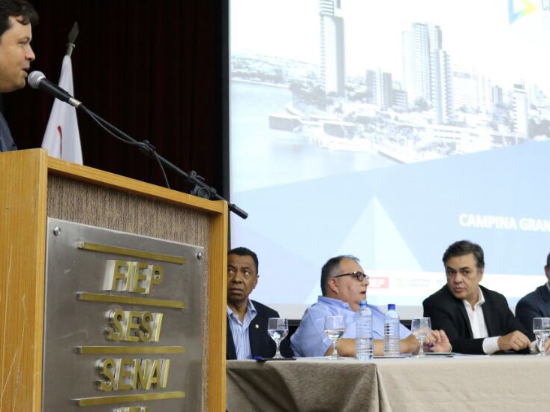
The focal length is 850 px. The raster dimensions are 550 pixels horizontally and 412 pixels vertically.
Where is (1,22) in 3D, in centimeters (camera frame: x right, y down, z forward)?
(-50, -34, 157)

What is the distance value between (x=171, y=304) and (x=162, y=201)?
152 mm

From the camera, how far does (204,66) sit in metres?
4.48

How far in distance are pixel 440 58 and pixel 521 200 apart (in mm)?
1017

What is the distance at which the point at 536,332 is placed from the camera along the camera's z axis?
263 cm

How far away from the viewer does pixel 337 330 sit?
2.36 metres

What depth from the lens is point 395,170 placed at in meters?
4.91

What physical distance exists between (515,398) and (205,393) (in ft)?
2.94

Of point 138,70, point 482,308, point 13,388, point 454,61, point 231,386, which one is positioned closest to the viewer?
point 13,388

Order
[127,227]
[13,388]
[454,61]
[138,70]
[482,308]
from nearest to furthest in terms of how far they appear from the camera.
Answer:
[13,388] → [127,227] → [482,308] → [138,70] → [454,61]

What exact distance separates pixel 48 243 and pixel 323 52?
12.9ft

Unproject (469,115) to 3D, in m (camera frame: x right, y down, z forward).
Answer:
(1.18, -0.55, 5.21)

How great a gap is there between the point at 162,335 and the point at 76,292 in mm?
183

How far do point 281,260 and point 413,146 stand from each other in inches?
44.5

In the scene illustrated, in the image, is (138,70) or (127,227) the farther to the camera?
(138,70)

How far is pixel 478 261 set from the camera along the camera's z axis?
137 inches

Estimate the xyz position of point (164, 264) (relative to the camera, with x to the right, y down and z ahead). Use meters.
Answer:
(-0.16, 0.08, 1.21)

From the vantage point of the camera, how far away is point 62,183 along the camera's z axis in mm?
1061

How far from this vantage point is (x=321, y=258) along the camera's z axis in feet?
15.1

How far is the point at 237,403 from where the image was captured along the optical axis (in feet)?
7.55

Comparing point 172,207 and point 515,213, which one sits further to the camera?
point 515,213

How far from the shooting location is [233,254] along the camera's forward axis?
3.74 meters

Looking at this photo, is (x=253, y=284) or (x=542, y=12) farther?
(x=542, y=12)
